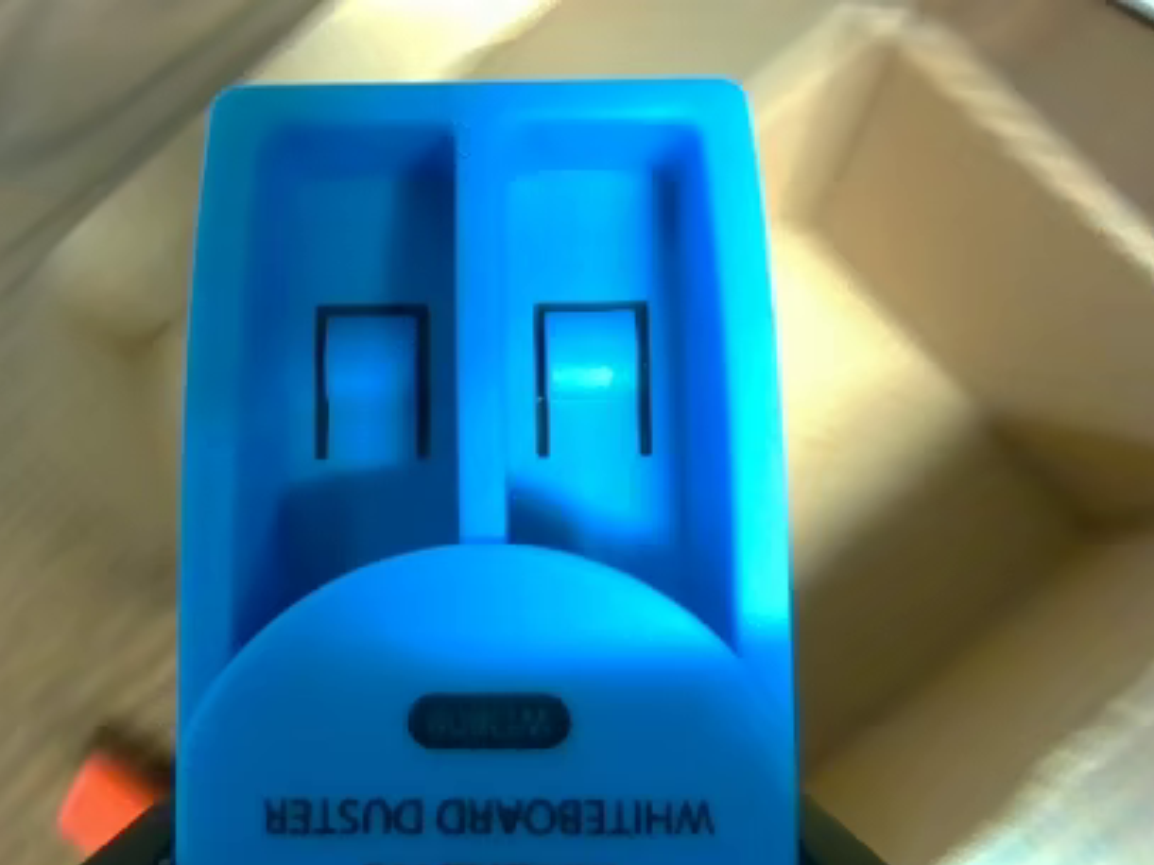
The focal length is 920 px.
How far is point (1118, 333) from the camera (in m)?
0.195
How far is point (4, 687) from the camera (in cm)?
30.7
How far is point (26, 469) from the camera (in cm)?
31.7
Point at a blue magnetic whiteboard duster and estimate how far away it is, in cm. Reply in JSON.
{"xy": [486, 798], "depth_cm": 7.1}
